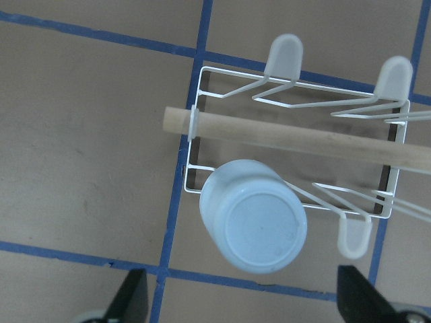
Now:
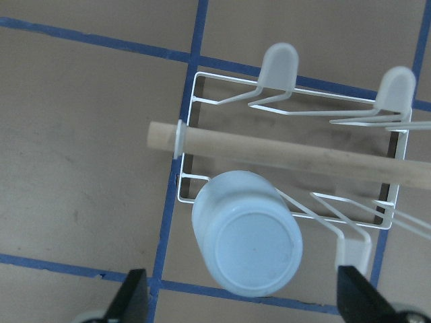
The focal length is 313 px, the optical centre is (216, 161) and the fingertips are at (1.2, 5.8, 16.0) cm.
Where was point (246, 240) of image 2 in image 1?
[254, 219]
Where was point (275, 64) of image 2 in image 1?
[282, 53]
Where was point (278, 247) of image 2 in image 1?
[284, 225]
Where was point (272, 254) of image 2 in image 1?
[278, 232]
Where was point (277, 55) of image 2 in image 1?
[283, 45]
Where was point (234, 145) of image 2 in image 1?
[244, 128]
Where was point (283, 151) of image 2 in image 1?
[289, 133]
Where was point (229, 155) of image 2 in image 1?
[240, 137]
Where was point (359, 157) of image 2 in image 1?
[361, 140]
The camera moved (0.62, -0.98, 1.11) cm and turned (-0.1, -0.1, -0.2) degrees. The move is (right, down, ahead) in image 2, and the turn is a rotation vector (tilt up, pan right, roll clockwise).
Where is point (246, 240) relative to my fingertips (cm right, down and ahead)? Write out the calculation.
Match in image 1: (254, 219)
Lens distortion: small
Without the rotation = (254, 219) rotated by (0.1, 0.1, 0.2) degrees = (254, 219)
Shift in y = 219 − 240 = -21 px
Pixels from centre = 219 − 161 = 58 px
Depth = (focal length × move down − pixels from centre × move ahead) ÷ shift = (313 × (-0.98) − 58 × 1.11) ÷ (-21) = (-306.74 − 64.38) ÷ (-21) = -371.12 ÷ (-21) = 17.7 cm
Right of the camera = (x − centre x) × depth ÷ focal length = (246 − 216) × 17.7 ÷ 313 = 1.7 cm
Down from the camera = (y − centre y) × depth ÷ focal length = (240 − 161) × 17.7 ÷ 313 = 4.5 cm
From the fingertips = (right, down, depth) − fingertips = (1.7, 4.5, 17.7) − (1.2, 5.8, 16.0) = (0.5, -1.3, 1.7) cm
Between the fingers? no
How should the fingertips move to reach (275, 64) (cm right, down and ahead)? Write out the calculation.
Match in image 1: (282, 53)
Lens distortion: small
Without the rotation = (282, 53) rotated by (0.1, 0.1, 0.2) degrees = (283, 53)
Shift in y = 53 − 64 = -11 px
Pixels from centre = 53 − 161 = -108 px
Depth = (focal length × move down − pixels from centre × move ahead) ÷ shift = (313 × (-0.98) − (-108) × 1.11) ÷ (-11) = (-306.74 − (-119.88)) ÷ (-11) = -186.86 ÷ (-11) = 17.0 cm
Right of the camera = (x − centre x) × depth ÷ focal length = (275 − 216) × 17.0 ÷ 313 = 3.2 cm
Down from the camera = (y − centre y) × depth ÷ focal length = (64 − 161) × 17.0 ÷ 313 = -5.3 cm
From the fingertips = (right, down, depth) − fingertips = (3.2, -5.3, 17.0) − (1.2, 5.8, 16.0) = (2.0, -11.1, 1.0) cm
Between the fingers? no
